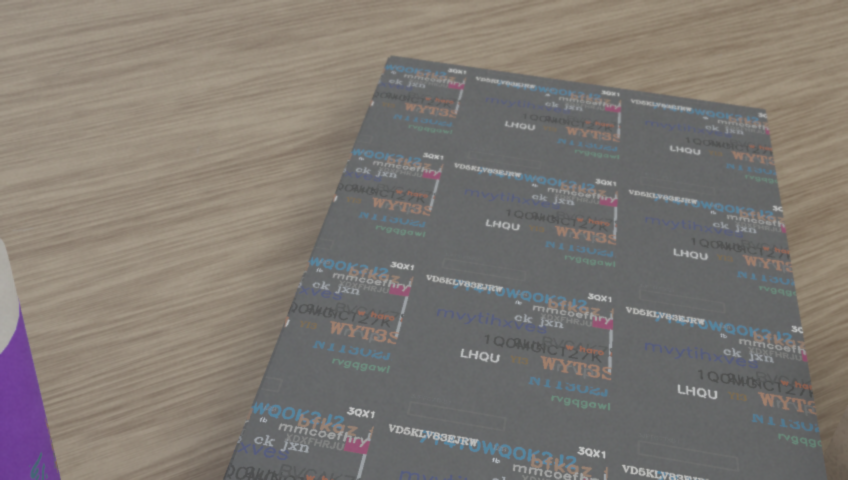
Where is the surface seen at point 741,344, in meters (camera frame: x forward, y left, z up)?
(0.290, -0.087, -0.029)

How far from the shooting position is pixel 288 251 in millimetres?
334

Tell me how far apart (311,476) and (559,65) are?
0.244 metres

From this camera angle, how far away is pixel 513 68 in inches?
17.04

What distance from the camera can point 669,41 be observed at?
0.460 meters

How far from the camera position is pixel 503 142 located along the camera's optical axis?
0.359 metres

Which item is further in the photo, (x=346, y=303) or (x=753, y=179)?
(x=753, y=179)

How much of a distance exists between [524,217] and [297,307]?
0.263 ft

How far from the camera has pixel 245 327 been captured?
0.306 meters

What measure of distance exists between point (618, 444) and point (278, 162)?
167 millimetres

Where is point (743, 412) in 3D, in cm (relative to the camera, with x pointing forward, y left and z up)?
(27.1, -8.2, -4.4)

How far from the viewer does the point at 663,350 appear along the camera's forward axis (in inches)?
11.28

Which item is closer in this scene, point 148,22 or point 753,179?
point 753,179

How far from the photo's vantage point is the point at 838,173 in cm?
38.9

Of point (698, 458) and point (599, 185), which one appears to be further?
point (599, 185)

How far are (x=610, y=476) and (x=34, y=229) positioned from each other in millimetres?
195

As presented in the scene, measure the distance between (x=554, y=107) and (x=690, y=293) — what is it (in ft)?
0.333

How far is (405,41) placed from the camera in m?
0.444

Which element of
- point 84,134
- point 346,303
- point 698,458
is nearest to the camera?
point 698,458

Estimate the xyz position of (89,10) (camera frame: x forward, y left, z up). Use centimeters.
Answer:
(44.6, 14.1, 9.7)

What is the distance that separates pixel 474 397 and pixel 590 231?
0.080 metres

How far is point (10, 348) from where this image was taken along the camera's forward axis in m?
0.199

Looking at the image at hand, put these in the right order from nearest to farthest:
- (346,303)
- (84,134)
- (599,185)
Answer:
(346,303) → (599,185) → (84,134)
